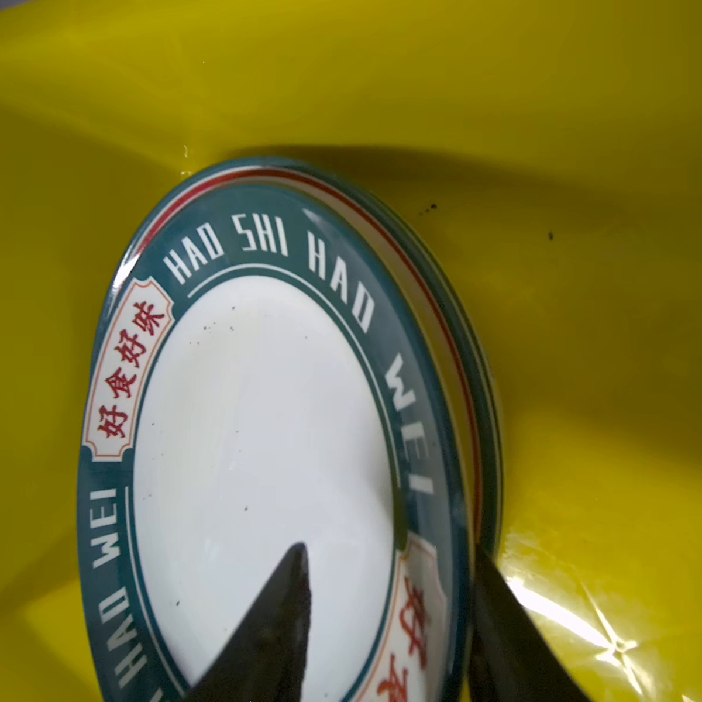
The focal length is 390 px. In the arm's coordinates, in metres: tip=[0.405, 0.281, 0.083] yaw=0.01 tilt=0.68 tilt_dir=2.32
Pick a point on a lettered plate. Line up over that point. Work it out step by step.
Lettered plate: at (292, 413)
Going straight down, the gripper lands at: (394, 557)
Gap right in the image ~ -0.049 m
Gap up in the image ~ 0.028 m
Image right, in the arm's axes = (cos(yaw), sin(yaw)) = (cos(0.01), sin(0.01)) = (1.000, 0.010)
Image up, in the arm's axes = (-sin(yaw), cos(yaw)) = (-0.010, 1.000)
Move = gap right * image right + gap up * image up = -0.049 * (1.000, 0.010) + 0.028 * (-0.010, 1.000) = (-0.049, 0.028) m
New position = tip + move = (0.405, 0.281) + (-0.049, 0.028) = (0.356, 0.309) m
Distance to move = sqrt((-0.049)**2 + 0.028**2) = 0.056 m
Lined up before moving (within 0.02 m)? 0.056 >= 0.02, so no
